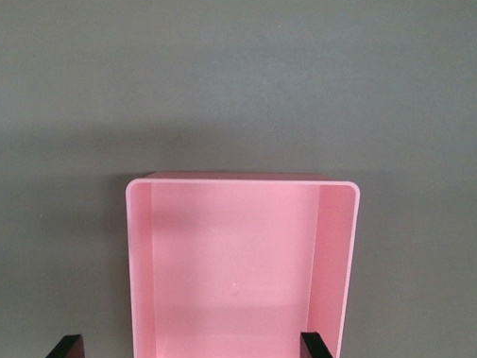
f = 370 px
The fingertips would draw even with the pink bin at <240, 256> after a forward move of 32.9 centimeters.
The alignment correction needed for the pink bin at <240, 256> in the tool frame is 4.6 centimeters to the right and 4.6 centimeters down.
